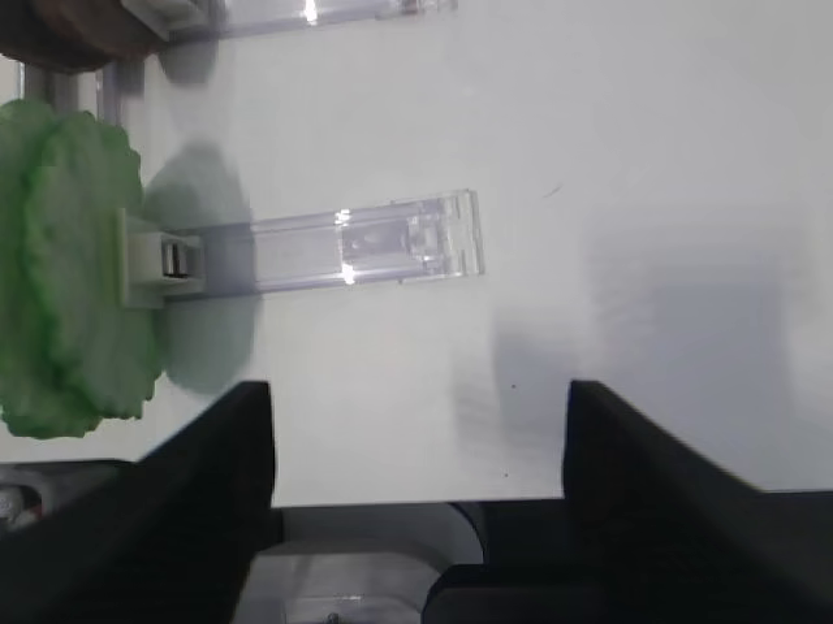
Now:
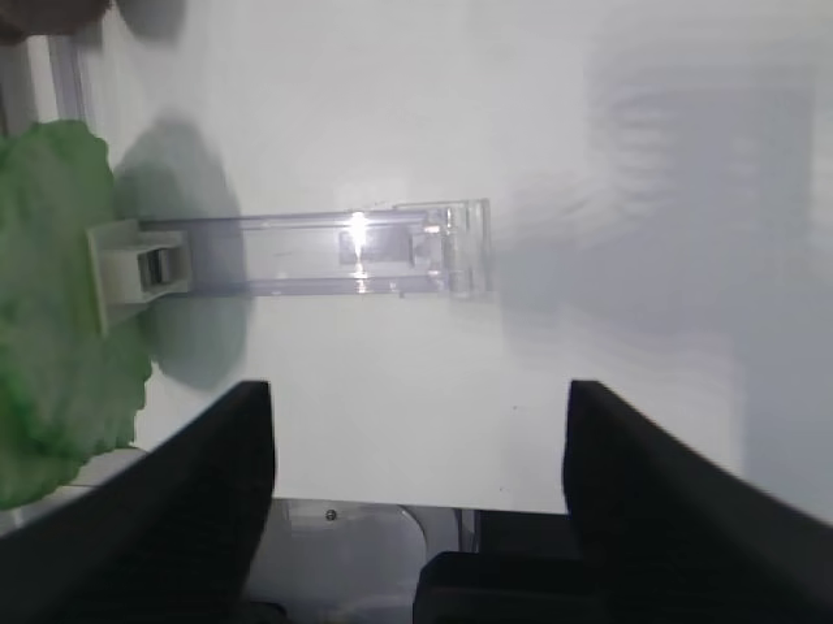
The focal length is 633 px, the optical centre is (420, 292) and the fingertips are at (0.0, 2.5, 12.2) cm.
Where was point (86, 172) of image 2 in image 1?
[122, 167]
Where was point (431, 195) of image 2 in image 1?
[424, 189]
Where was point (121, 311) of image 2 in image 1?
[140, 294]
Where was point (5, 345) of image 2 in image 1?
[42, 258]
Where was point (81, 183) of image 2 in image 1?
[117, 173]
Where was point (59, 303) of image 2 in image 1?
[89, 259]
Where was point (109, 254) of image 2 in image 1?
[136, 235]
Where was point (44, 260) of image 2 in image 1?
[82, 213]
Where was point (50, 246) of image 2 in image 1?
[88, 204]
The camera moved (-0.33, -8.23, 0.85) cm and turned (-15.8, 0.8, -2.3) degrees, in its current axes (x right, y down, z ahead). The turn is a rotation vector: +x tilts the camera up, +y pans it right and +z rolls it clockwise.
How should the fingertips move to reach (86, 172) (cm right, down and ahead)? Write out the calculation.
Match in image 1: (122, 167)
Lens distortion: small
Corrected for the turn = (122, 167) rotated by (15.8, -0.8, 2.3) degrees = (89, -46)
Parallax in y = -46 - 172 = -218 px
Pixels from centre = -46 - 292 = -338 px
Depth = (focal length * move down - pixels from centre * move ahead) / parallax = (633 * (-8.23) - (-338) * 0.85) / (-218) = (-5209.59 - (-287.3)) / (-218) = -4922.29 / (-218) = 22.6 cm
Right of the camera ≈ -11.8 cm
Down from the camera ≈ -4.2 cm
Offset = (right, down, depth) - fingertips = (-11.8, -4.2, 22.6) - (0.0, 2.5, 12.2) = (-11.8, -6.7, 10.4) cm
Between the fingers? no
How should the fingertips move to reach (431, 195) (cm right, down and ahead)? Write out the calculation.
Match in image 1: (424, 189)
Lens distortion: small
Corrected for the turn = (424, 189) rotated by (15.8, -0.8, 2.3) degrees = (423, -4)
Parallax in y = -4 - 195 = -199 px
Pixels from centre = -4 - 292 = -296 px
Depth = (focal length * move down - pixels from centre * move ahead) / parallax = (633 * (-8.23) - (-296) * 0.85) / (-199) = (-5209.59 - (-251.6)) / (-199) = -4957.99 / (-199) = 24.9 cm
Right of the camera = (x - centre x) * depth / focal length = (431 - 420) * 24.9 / 633 = 0.4 cm
Down from the camera = (y - centre y) * depth / focal length = (195 - 292) * 24.9 / 633 = -3.8 cm
Offset = (right, down, depth) - fingertips = (0.4, -3.8, 24.9) - (0.0, 2.5, 12.2) = (0.4, -6.3, 12.7) cm
Between the fingers? no
